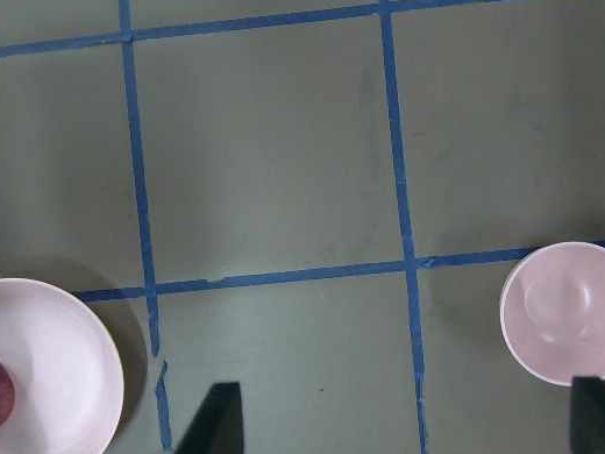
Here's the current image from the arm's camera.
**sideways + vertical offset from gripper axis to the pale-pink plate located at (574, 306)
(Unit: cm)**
17.7 cm right / 7.6 cm down

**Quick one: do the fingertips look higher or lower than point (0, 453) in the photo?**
higher

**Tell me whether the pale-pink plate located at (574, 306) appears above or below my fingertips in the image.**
above

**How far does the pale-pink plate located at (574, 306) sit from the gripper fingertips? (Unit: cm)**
37.9 cm

